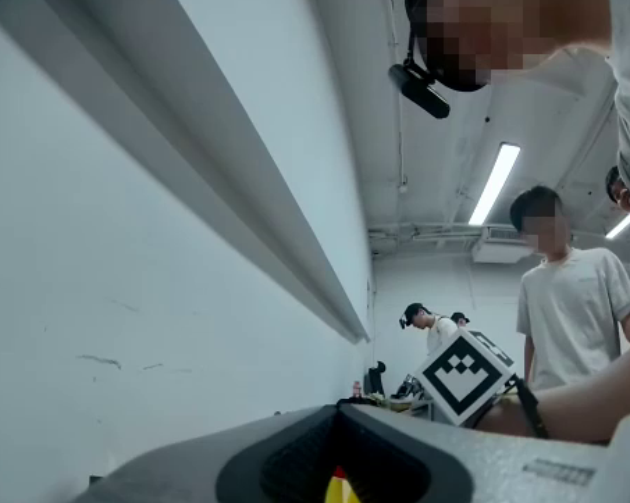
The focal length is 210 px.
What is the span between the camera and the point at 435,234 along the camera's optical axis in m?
3.09

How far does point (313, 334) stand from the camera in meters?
1.14

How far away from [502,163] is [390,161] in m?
1.16

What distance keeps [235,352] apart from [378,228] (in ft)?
9.81

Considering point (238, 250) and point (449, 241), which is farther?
point (449, 241)

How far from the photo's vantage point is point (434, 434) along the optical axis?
0.05 meters

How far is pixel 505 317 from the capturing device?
261.4 cm

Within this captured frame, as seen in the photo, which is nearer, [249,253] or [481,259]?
[249,253]

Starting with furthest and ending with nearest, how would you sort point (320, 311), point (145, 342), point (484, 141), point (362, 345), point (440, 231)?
point (440, 231)
point (362, 345)
point (484, 141)
point (320, 311)
point (145, 342)

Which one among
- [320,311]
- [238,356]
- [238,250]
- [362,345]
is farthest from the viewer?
[362,345]

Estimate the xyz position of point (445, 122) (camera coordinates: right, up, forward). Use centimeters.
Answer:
(130.3, 140.7, 187.1)

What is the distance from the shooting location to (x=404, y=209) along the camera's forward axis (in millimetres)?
2986

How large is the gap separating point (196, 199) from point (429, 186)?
284.1 cm

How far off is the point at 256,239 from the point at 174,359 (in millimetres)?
451

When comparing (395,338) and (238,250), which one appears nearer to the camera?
(238,250)

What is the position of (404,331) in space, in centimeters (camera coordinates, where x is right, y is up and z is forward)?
(146.9, -127.9, 307.2)

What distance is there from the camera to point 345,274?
130.2 centimetres

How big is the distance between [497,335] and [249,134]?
405.5 centimetres

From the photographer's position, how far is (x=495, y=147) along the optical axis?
6.465 ft

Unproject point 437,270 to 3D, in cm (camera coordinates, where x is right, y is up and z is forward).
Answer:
(219.9, -26.9, 342.3)

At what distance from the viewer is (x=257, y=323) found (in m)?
0.66

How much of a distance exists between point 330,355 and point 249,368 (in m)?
0.98

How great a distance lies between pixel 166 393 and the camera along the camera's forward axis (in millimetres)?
309
